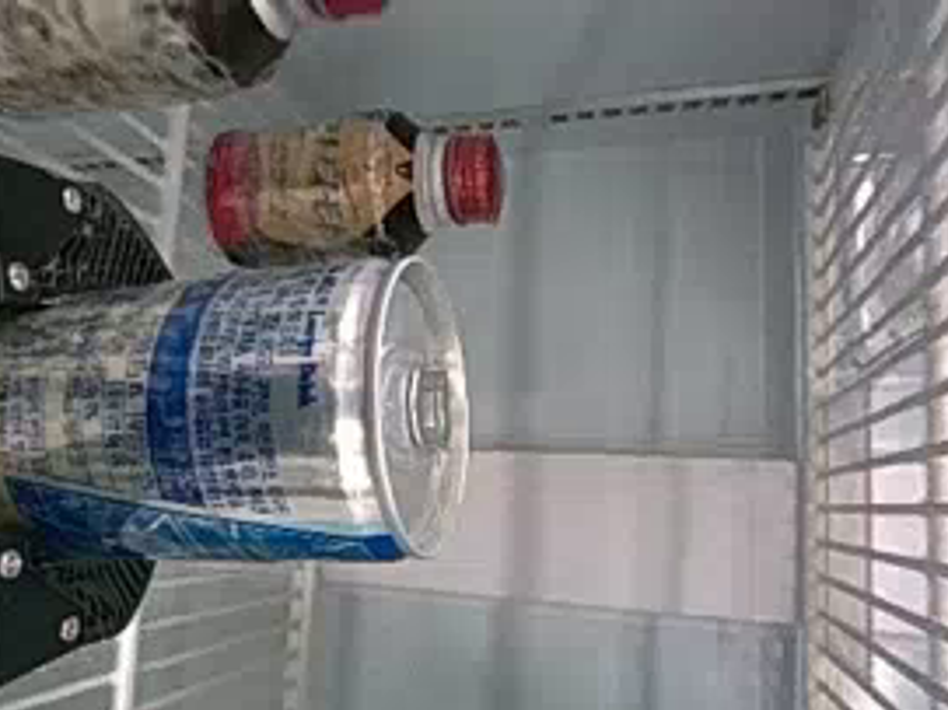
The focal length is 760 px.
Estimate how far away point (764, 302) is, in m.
0.416
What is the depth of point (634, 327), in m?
0.437
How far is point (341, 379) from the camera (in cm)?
11.4
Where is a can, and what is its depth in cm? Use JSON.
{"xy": [218, 417], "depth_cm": 11.9}
